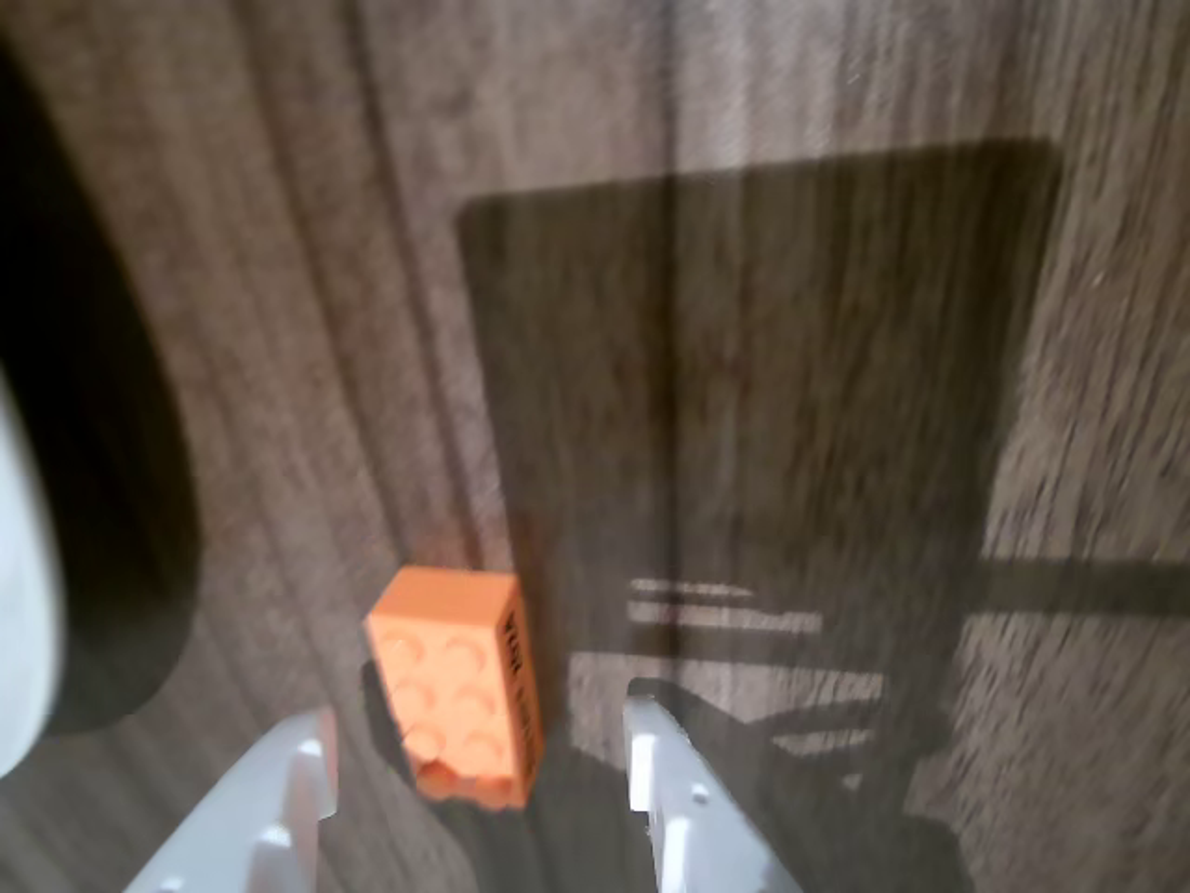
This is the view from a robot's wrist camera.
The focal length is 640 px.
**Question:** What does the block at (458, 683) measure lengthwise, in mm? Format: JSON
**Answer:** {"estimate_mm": 37}

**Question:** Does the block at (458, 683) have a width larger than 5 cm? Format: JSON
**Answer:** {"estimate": false}

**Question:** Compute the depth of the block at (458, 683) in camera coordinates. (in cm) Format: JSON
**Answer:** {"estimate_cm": 9.0}

